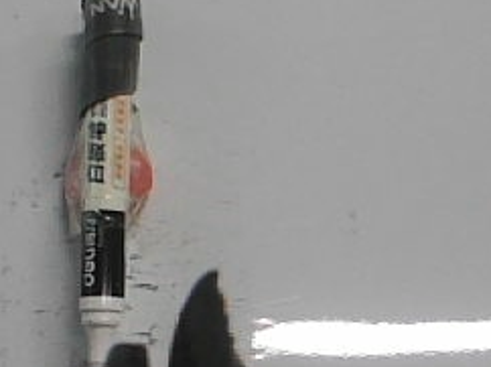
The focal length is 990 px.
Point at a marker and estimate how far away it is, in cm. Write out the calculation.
Location: (108, 171)
Edges: (65, 175), (151, 175)
Size in the image = 151 − 65 = 86 px
Actual size ≈ 2.9 cm
Depth = focal length × actual size ÷ size in the image = 990 × 2.9 ÷ 86 = 33.4 cm
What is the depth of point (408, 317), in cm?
33.7
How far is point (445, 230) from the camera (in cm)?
34.3
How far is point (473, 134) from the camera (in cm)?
35.0
